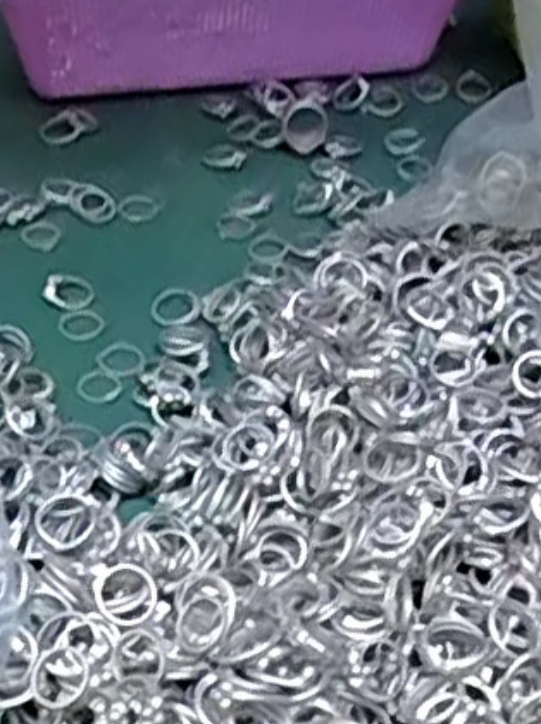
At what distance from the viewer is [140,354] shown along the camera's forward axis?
1.571ft

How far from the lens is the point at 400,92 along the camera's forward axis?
0.66 metres

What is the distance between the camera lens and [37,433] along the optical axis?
1.423 ft

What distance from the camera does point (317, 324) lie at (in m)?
0.47

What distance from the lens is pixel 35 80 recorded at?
24.93 inches

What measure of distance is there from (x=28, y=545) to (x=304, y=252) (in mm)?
227

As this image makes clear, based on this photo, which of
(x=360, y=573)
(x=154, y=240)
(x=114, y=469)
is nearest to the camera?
(x=360, y=573)

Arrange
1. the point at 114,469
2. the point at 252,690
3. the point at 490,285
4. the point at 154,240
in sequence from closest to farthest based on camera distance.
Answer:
the point at 252,690 < the point at 114,469 < the point at 490,285 < the point at 154,240

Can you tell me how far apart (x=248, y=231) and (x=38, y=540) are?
22.8 centimetres

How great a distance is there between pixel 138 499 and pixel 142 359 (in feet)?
0.27

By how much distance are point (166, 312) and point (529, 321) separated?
163 mm

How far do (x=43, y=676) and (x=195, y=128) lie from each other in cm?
37.5

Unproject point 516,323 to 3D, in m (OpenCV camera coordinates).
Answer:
(0.104, -0.016, 0.466)

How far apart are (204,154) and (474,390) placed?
0.24m

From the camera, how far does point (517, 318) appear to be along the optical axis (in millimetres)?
466

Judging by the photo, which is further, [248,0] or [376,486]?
[248,0]

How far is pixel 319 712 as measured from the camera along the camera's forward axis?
0.32 m

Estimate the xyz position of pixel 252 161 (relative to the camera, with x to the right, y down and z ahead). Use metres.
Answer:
(-0.010, -0.109, 0.604)

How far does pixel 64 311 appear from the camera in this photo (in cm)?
49.8

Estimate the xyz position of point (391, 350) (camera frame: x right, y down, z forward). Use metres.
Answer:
(0.049, -0.004, 0.443)

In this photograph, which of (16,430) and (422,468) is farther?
(16,430)

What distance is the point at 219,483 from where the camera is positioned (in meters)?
0.40

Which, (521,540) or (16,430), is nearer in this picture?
(521,540)
